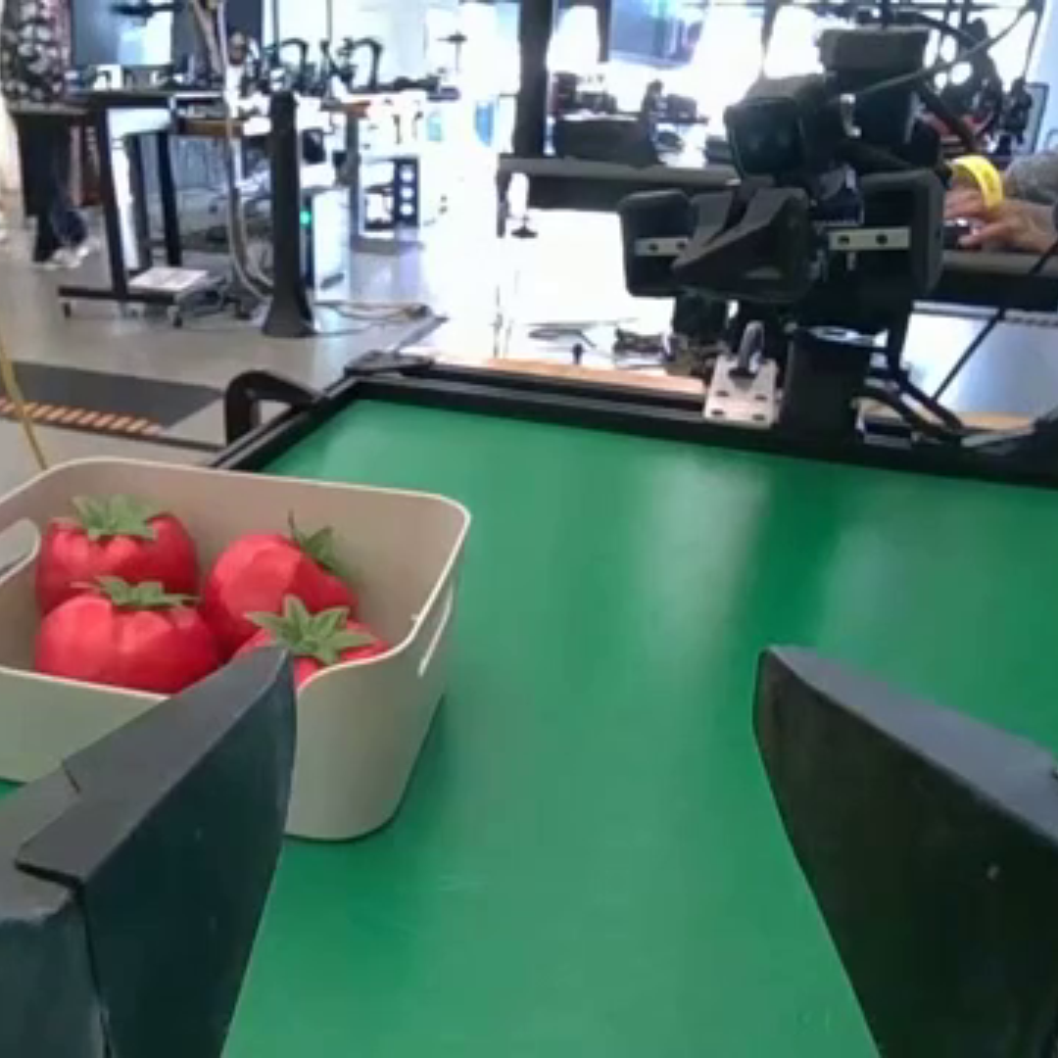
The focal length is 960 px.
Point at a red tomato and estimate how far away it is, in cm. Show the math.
Position in the image: (124, 542)
Edges: (40, 558), (188, 537)
Size in the image = √((188 − 40)² + (558 − 537)²) = 149 px
Real size ≈ 6.1 cm
Distance = focal length × real size ÷ size in the image = 960 × 6.1 ÷ 149 = 39.3 cm
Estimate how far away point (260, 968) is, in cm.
29.3
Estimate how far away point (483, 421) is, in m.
0.753
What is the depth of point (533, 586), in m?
0.516
